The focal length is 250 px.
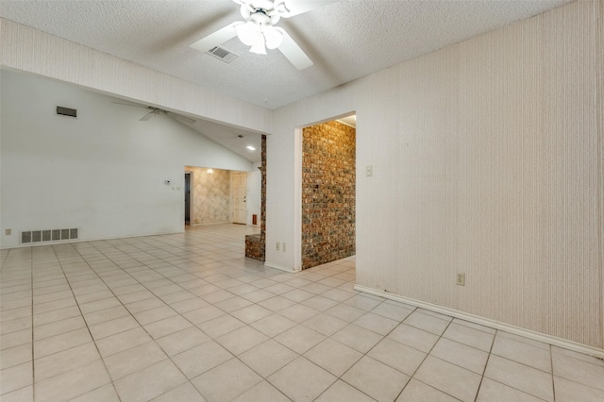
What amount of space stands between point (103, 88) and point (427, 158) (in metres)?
3.44

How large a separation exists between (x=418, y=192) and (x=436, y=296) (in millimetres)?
1095

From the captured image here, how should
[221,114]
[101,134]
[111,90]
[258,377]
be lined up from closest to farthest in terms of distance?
[258,377] → [111,90] → [221,114] → [101,134]

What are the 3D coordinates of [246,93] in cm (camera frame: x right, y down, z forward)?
(-79, -152, 352)

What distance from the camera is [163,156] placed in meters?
7.59

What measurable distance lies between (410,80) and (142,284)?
413cm

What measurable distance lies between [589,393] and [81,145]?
8.81m

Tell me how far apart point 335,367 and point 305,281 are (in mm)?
1792

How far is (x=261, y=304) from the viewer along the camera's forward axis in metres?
2.68

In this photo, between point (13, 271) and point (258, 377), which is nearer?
point (258, 377)

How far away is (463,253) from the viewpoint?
2387mm

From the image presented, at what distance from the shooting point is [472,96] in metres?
2.35

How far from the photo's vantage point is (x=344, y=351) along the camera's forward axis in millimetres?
1851

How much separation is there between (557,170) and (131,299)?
4.24 m

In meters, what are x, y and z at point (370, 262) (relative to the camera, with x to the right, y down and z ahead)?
(0.84, 0.76, 3.05)

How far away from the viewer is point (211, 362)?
5.60 feet

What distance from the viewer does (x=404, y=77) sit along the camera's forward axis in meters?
2.76

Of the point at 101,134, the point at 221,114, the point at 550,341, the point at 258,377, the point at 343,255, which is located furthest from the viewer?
the point at 101,134

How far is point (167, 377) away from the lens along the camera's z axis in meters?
1.56

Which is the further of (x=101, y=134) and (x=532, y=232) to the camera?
(x=101, y=134)

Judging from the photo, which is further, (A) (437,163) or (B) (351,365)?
(A) (437,163)

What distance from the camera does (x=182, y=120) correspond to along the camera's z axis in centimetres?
765

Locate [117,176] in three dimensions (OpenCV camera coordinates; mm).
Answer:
(-4953, -646, 6641)
